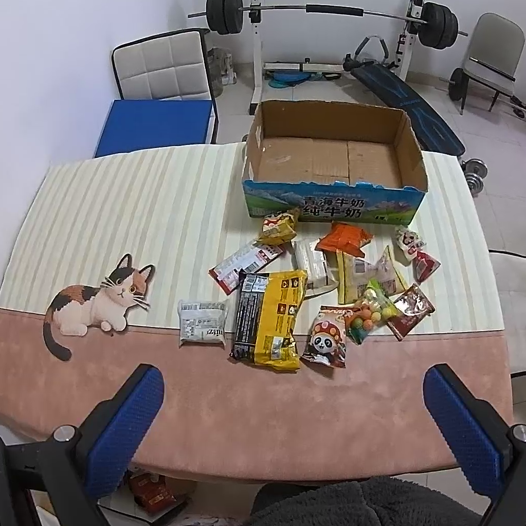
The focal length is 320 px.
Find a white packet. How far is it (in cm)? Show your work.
Position in the image: (203, 321)
Edges: (202, 302), (202, 343)
Size in pixels = 343 - 302 = 41 px
Physical size ≈ 7.1 cm
Distance = focal length · physical size / size in pixels = 320 · 7.1 / 41 = 55.4 cm
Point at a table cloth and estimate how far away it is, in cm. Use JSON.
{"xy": [95, 212], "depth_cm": 62.9}
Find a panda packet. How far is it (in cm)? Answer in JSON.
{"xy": [325, 343], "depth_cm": 48.8}
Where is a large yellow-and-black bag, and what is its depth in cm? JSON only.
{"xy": [270, 318], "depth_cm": 50.4}
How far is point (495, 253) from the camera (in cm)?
89.3
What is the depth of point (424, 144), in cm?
157.0
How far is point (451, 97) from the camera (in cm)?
198.1
